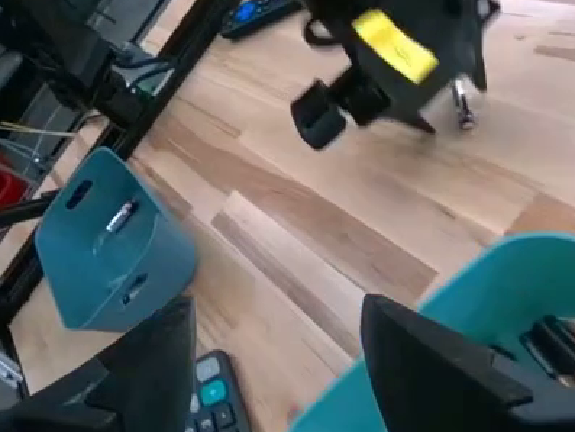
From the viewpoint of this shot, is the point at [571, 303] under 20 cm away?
no
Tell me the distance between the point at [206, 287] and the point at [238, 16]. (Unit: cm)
35.4
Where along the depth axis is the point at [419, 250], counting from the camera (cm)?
36.5
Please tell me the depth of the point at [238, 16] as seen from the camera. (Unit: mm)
605
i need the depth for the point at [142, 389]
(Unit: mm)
62
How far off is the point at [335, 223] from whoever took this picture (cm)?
41.5
